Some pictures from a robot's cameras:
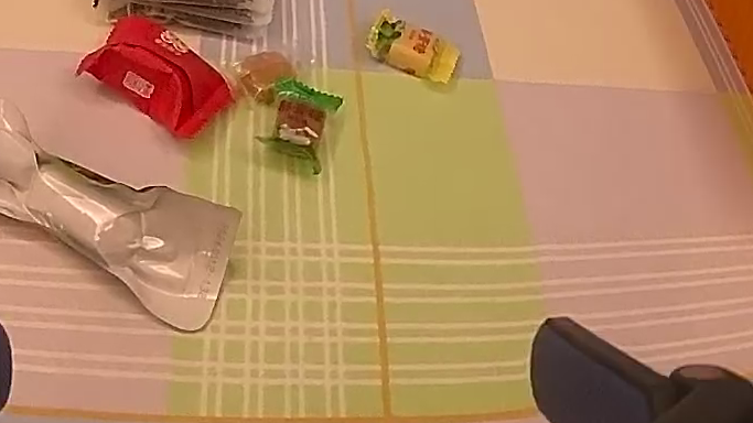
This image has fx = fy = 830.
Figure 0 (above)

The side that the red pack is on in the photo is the left.
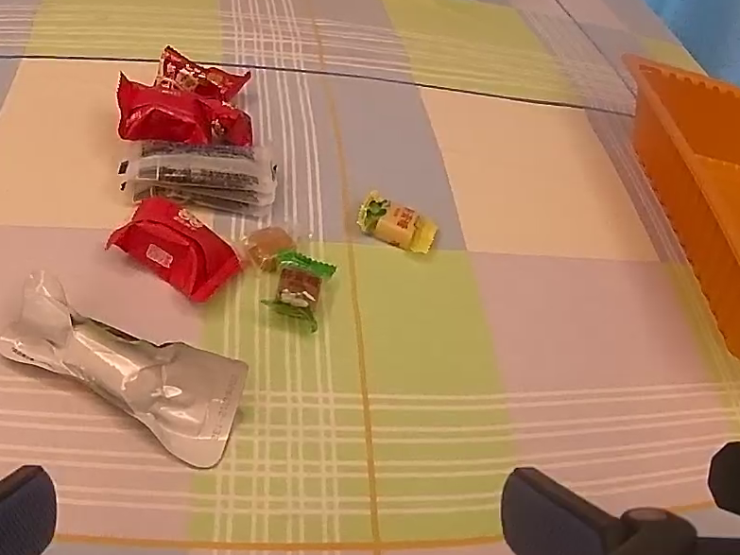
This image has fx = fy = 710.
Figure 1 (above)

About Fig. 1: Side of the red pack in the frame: left.
